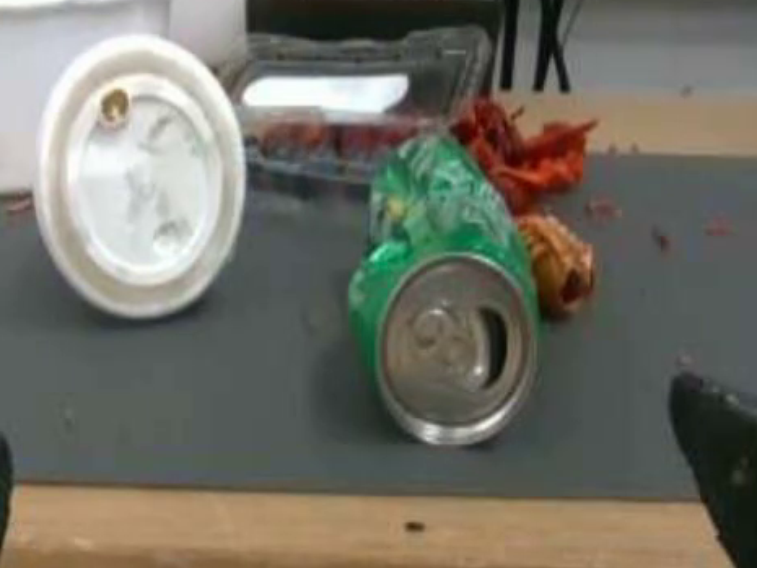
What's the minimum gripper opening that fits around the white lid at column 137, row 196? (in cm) 8.8 centimeters
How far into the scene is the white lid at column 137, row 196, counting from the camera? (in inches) 13.2 inches
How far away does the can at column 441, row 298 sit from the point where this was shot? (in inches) 10.3 inches
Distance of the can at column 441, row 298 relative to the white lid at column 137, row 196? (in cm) 13.9 centimeters
